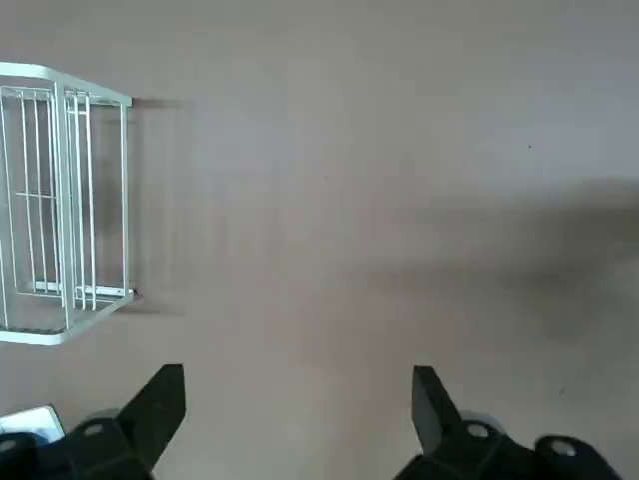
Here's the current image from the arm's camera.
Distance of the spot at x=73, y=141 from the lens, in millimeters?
587
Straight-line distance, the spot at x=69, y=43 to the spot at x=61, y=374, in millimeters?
538
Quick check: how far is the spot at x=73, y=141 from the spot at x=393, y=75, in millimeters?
492
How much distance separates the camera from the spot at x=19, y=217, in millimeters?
614
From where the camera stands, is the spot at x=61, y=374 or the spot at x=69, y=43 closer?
spot at x=69, y=43
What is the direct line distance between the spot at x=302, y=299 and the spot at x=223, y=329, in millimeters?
141
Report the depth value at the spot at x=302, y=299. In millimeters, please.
620
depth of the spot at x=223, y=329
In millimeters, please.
636
